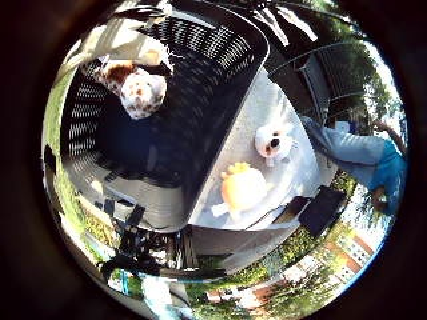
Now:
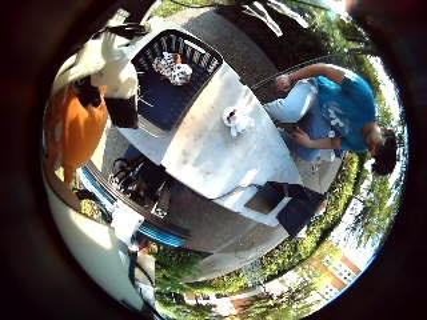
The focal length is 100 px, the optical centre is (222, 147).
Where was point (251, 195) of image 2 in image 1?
[279, 213]
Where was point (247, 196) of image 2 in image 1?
[275, 215]
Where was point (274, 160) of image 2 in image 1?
[303, 177]
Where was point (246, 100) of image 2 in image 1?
[279, 108]
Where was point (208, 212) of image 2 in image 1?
hidden
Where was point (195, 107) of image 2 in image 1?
hidden
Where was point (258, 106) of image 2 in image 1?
[292, 114]
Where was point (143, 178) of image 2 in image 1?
hidden
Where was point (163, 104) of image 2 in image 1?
[150, 141]
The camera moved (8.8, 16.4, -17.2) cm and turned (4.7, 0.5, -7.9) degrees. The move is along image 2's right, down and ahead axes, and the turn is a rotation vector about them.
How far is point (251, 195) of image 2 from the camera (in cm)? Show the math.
In image 1: (279, 213)
Lens distortion: too large to triangulate
Depth ~ 63.8 cm
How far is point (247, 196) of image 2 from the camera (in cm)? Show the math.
In image 1: (275, 215)
Lens distortion: too large to triangulate
Depth ~ 63.1 cm
